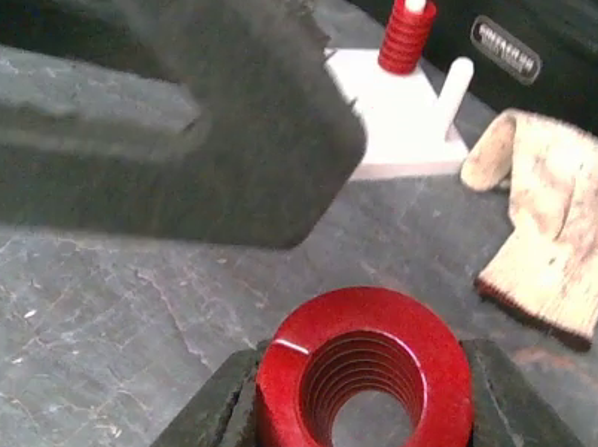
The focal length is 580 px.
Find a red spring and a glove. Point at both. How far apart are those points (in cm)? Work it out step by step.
Red spring: at (354, 340), depth ≈ 8.8 cm
Glove: at (579, 251), depth ≈ 31.0 cm
Offset across the image ≈ 12.6 cm
Depth offset = 31.0 - 8.8 = 22.2 cm
Straight-line distance = √(offset across the image² + depth offset²) = √(12.6² + 22.2²) = 25.5 cm
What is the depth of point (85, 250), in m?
0.285
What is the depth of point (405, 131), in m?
0.375
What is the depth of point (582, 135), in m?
0.333
